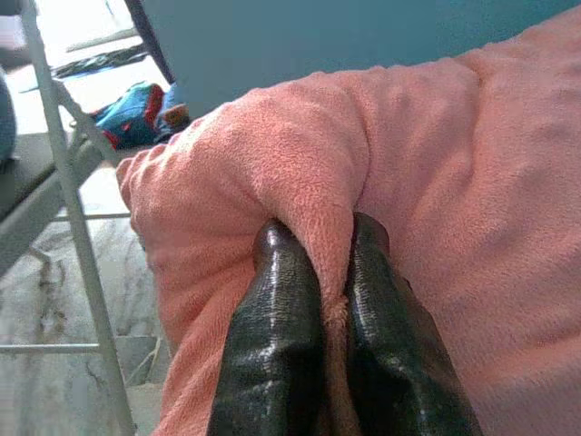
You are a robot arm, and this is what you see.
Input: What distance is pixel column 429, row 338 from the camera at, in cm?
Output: 6.0
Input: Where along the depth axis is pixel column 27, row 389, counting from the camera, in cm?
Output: 74.6
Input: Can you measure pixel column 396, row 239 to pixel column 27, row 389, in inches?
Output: 36.4
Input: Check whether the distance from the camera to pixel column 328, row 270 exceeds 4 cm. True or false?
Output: True
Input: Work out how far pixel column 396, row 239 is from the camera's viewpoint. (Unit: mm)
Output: 102
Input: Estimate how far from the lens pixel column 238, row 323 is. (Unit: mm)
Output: 62
